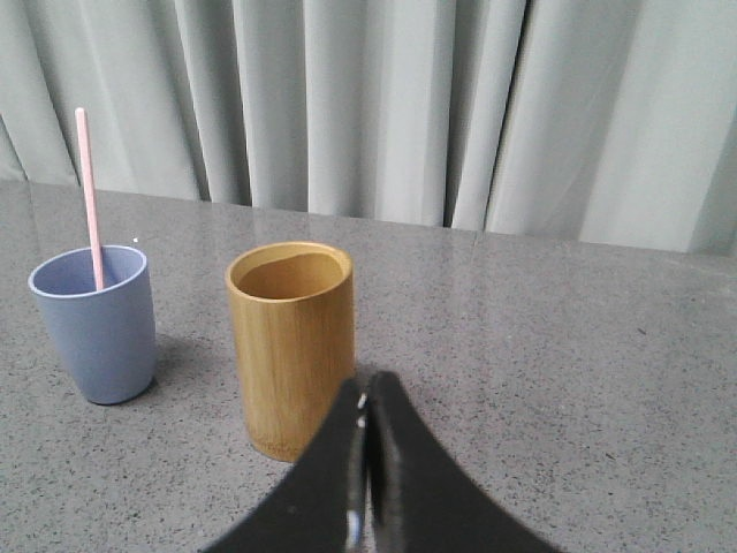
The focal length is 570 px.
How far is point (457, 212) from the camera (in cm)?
72.9
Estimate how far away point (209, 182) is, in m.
0.816
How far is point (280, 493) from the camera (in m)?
0.073
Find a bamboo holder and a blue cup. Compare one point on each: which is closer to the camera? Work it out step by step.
Bamboo holder: at (290, 347), depth: about 33.9 cm
Blue cup: at (96, 324), depth: about 39.1 cm
Depths: 33.9 < 39.1
Closer to the camera: bamboo holder
